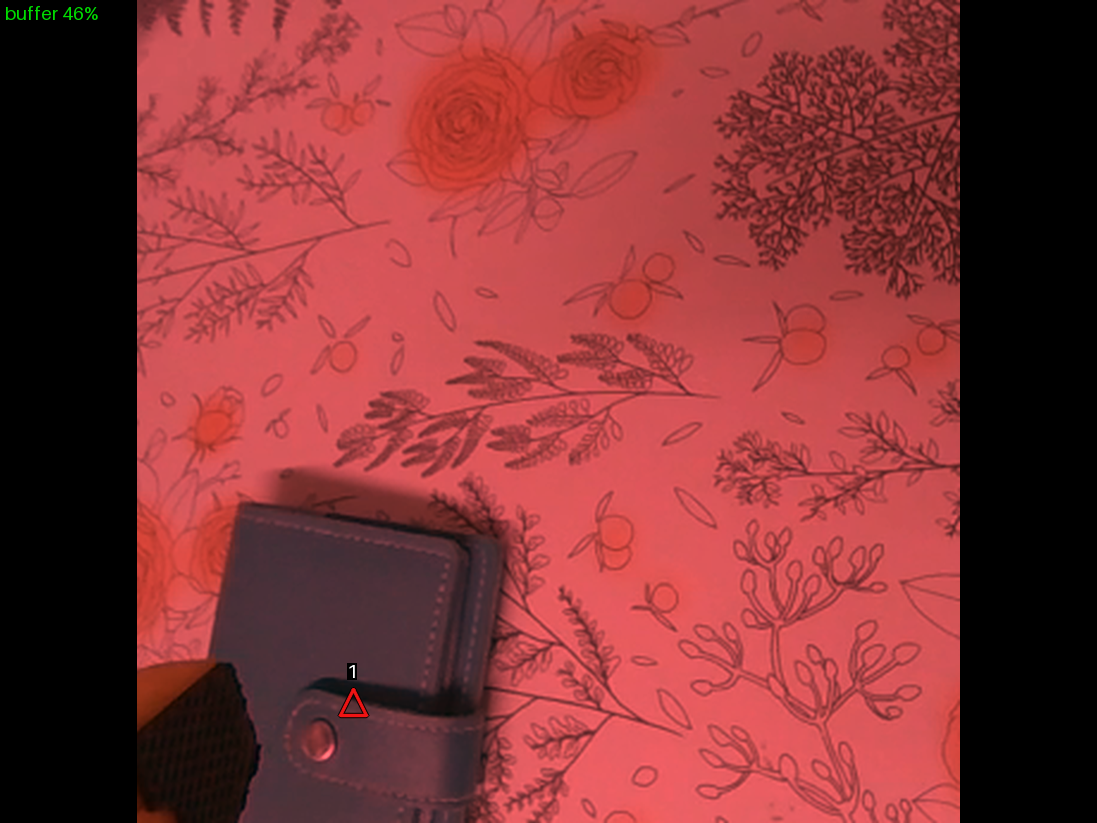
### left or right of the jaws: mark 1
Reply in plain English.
Confirmed: left.

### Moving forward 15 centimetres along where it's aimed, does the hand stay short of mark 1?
no

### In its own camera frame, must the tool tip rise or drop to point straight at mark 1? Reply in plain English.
Down, in its own frame.

